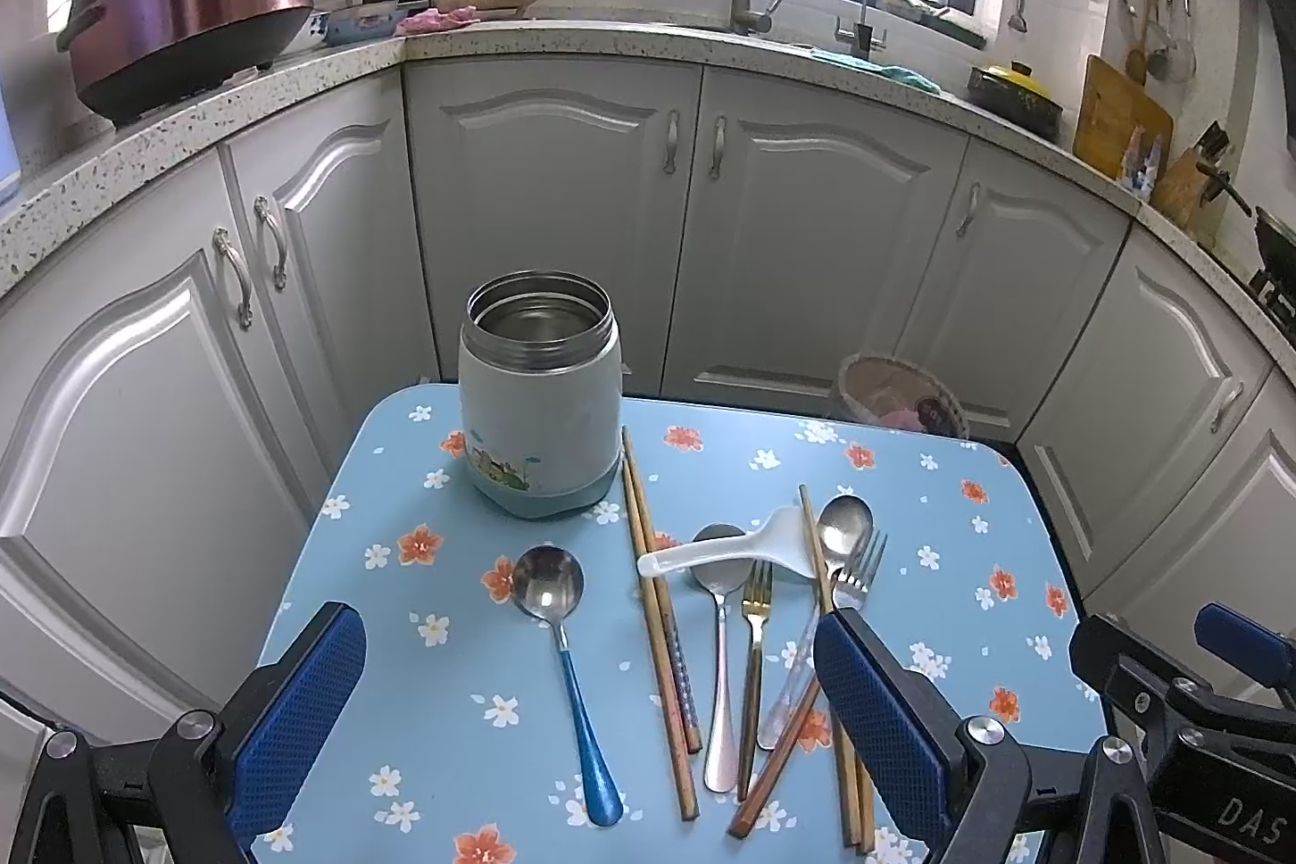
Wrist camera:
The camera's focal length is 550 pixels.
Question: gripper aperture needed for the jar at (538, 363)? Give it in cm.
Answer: 9.2

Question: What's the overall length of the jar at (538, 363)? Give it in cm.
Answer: 15.2

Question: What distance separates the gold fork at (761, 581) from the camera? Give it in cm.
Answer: 32.0

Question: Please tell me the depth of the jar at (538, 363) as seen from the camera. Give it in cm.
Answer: 27.7

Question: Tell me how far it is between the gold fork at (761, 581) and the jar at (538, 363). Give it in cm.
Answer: 18.5

